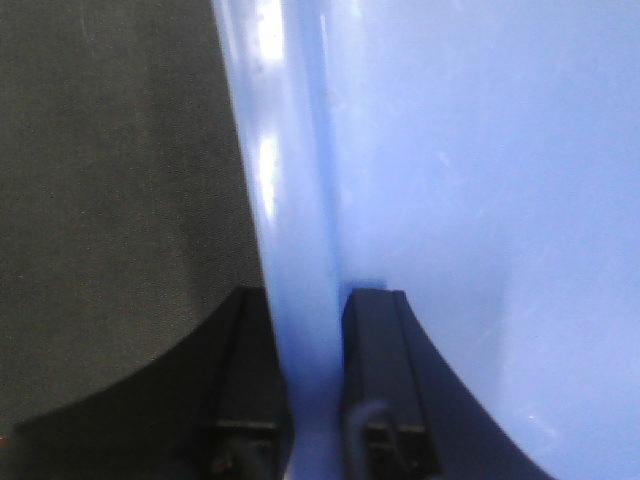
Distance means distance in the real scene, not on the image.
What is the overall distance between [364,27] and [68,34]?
0.28m

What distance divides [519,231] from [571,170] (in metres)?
0.02

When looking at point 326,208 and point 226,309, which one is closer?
point 226,309

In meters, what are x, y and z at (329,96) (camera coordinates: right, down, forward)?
(0.005, -0.030, 0.123)

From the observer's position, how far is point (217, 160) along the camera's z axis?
31.8 centimetres

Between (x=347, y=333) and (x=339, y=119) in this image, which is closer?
(x=347, y=333)

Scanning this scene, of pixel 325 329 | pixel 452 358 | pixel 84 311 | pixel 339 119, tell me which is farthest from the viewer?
pixel 84 311

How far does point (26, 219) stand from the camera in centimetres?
29.7

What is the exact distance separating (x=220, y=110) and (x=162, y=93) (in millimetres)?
38

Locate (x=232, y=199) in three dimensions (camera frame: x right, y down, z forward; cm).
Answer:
(-4.7, -1.2, 30.7)

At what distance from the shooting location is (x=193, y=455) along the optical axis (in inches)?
2.46

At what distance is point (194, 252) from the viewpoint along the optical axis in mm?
312

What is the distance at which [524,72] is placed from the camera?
12.2cm

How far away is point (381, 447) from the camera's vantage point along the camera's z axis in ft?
0.23

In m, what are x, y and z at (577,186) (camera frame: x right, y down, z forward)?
(0.070, -0.008, 0.130)

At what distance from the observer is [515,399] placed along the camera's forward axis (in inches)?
5.93

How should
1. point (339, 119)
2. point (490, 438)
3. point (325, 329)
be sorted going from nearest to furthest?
point (490, 438)
point (325, 329)
point (339, 119)

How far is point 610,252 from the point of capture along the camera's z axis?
0.441 feet

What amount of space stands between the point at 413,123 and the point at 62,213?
0.824 feet

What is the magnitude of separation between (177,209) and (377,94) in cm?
21.7

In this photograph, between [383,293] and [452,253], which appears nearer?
[383,293]

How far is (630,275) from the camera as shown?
0.445 ft
